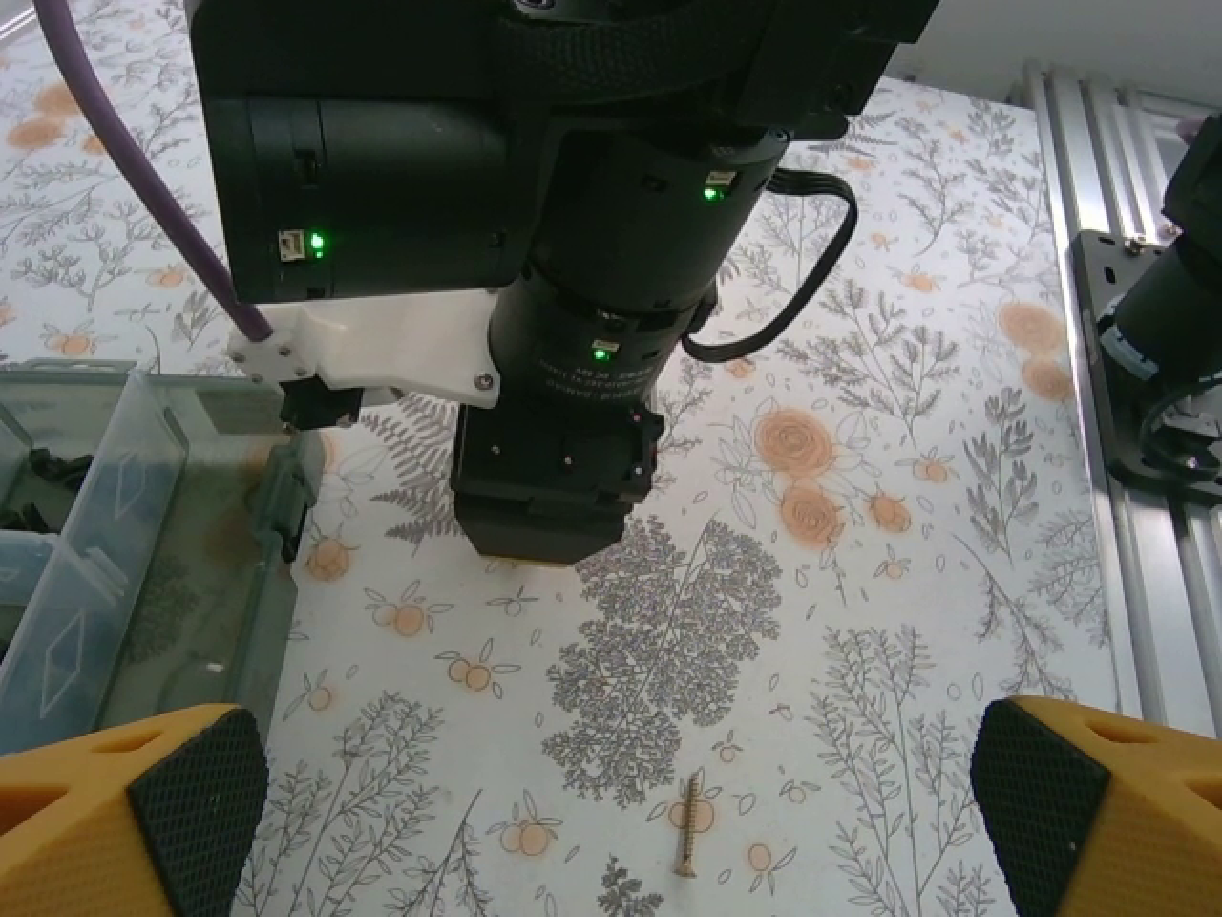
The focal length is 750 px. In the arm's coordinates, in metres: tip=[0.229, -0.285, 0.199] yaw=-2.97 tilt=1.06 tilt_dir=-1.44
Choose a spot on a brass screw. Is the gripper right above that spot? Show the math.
Brass screw: pixel (684, 870)
Spot straight below the gripper: (578, 893)
Offset right in the picture: about 0.037 m
Offset up in the picture: about 0.008 m
Picture right, in the arm's axes = (cos(yaw), sin(yaw)) = (cos(-2.97), sin(-2.97)) = (-0.985, -0.171)
Picture up, in the arm's axes = (-sin(yaw), cos(yaw)) = (0.171, -0.985)
Move = offset right * picture right + offset up * picture up = 0.037 * (-0.985, -0.171) + 0.008 * (0.171, -0.985) = (-0.035, -0.014) m
Target = tip + move = (0.229, -0.285) + (-0.035, -0.014) = (0.194, -0.299) m
Length of the move = sqrt((-0.035)^2 + (-0.014)^2) = 0.038 m
Lined up (within 0.02 m)? 0.038 >= 0.02, so no
